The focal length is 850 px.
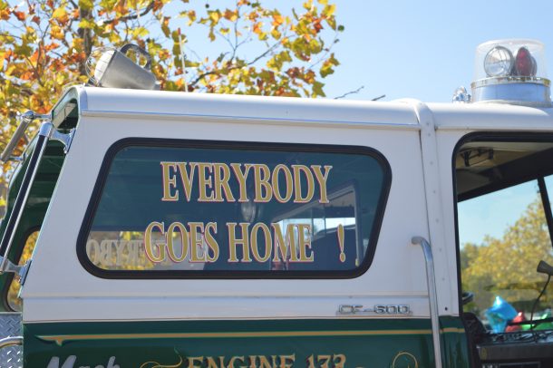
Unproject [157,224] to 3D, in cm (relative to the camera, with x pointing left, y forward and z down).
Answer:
(48, 343, 16)

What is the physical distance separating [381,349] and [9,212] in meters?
2.37

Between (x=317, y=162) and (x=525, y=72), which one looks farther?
(x=525, y=72)

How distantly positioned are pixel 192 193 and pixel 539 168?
223cm

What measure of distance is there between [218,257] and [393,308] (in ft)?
2.49

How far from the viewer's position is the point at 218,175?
11.5 ft

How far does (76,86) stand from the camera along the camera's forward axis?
3512 mm

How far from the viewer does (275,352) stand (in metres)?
3.39

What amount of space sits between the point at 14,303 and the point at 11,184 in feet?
2.41

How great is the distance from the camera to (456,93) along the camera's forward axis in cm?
449

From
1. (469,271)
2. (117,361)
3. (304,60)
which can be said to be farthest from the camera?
(304,60)

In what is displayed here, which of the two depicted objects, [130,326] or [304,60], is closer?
[130,326]

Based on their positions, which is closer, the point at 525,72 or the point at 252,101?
the point at 252,101

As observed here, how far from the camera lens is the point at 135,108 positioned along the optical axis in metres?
3.47

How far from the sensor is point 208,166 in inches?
138

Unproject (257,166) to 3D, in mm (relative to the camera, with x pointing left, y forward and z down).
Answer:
(82, 3576, -74)

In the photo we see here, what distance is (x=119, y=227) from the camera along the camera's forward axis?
3.45 meters

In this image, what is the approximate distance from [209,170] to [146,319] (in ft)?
2.16

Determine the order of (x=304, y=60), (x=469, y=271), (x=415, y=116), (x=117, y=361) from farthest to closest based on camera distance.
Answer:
(x=304, y=60), (x=469, y=271), (x=415, y=116), (x=117, y=361)

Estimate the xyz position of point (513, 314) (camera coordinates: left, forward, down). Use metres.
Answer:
(-1.80, 6.48, 0.99)

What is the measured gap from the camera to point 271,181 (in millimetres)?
3578

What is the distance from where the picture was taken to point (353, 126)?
3.73 metres

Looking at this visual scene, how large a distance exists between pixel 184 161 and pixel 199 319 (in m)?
0.65
